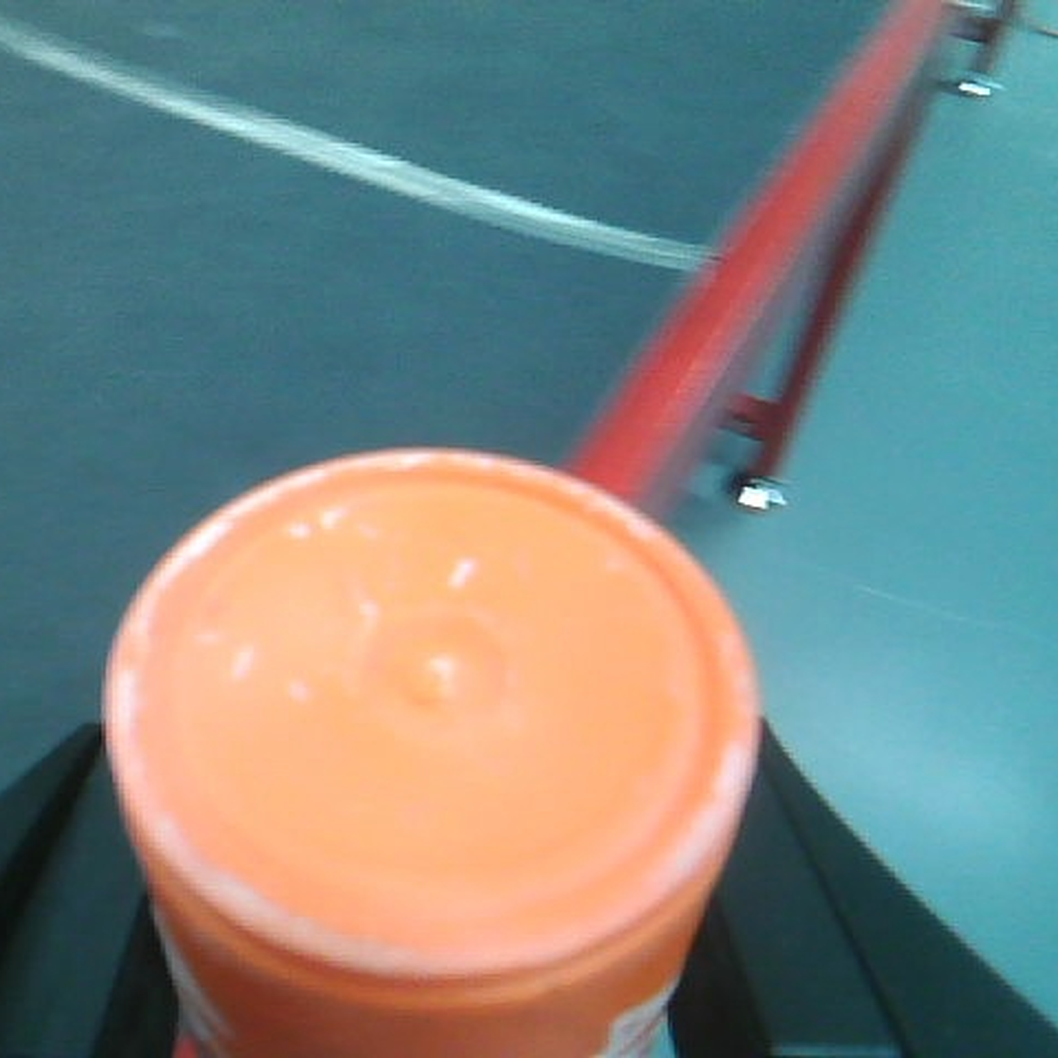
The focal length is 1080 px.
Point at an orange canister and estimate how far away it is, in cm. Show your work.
Position in the image: (430, 686)
Opposite edges: (111, 753), (754, 753)
Apparent size = 754 - 111 = 643 px
Actual size ≈ 4.8 cm
Distance from the camera = focal length × actual size / apparent size = 1080 × 4.8 / 643 = 8.1 cm
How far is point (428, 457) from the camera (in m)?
0.102
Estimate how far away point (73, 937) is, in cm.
8.5
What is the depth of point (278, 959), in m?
0.072
